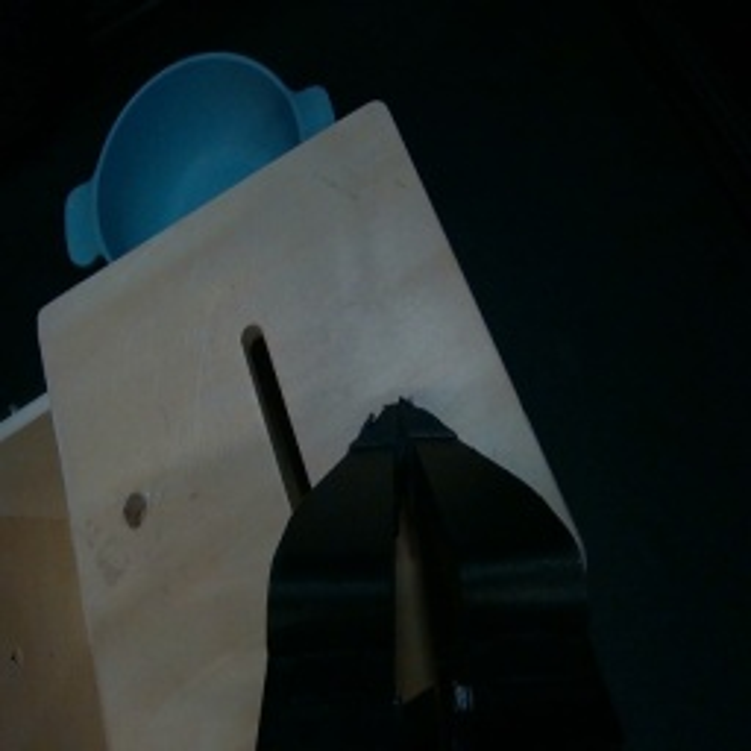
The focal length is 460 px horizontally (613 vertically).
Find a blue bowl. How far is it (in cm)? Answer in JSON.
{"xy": [192, 151], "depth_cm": 28.8}
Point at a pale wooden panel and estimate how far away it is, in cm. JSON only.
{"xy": [236, 503], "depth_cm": 14.9}
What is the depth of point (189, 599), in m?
0.145
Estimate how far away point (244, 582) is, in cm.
14.4
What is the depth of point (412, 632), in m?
0.134
